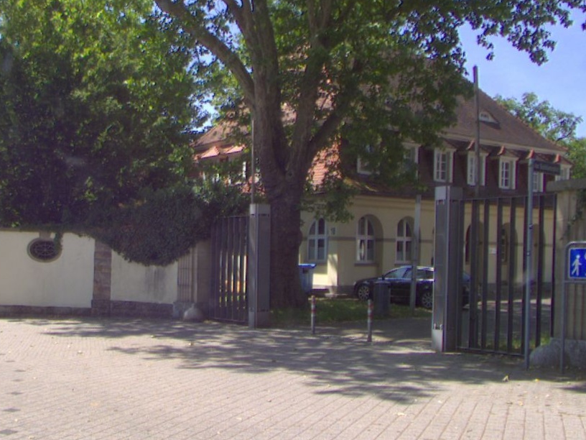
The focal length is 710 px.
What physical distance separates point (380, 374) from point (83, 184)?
52.2ft

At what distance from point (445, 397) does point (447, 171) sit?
2683cm

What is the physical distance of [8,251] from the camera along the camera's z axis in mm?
21040

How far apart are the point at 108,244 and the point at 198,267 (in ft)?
11.5

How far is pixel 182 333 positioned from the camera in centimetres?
1615

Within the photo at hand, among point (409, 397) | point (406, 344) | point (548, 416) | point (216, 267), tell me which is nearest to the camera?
point (548, 416)

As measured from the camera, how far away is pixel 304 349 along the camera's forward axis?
13.8m

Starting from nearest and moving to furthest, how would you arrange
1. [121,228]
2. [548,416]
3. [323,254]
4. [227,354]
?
[548,416]
[227,354]
[121,228]
[323,254]

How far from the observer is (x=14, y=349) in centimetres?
1228

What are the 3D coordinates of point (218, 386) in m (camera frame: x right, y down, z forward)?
(-0.95, 2.06, 9.02)

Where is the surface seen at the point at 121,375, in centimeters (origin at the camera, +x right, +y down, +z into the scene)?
(-239, 209, 955)

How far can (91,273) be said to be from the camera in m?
21.3

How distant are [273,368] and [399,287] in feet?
53.6

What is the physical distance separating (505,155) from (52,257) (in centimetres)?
2414

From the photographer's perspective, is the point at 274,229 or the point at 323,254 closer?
the point at 274,229

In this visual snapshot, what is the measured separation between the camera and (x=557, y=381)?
10.7 meters

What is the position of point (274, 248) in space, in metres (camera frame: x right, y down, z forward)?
(-0.60, 0.83, 21.75)

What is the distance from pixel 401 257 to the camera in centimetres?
3296

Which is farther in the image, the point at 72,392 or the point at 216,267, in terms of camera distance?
the point at 216,267

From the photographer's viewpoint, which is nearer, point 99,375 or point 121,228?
point 99,375

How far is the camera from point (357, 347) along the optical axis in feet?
47.8

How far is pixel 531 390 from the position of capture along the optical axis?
9715 mm

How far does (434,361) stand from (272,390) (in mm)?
4710
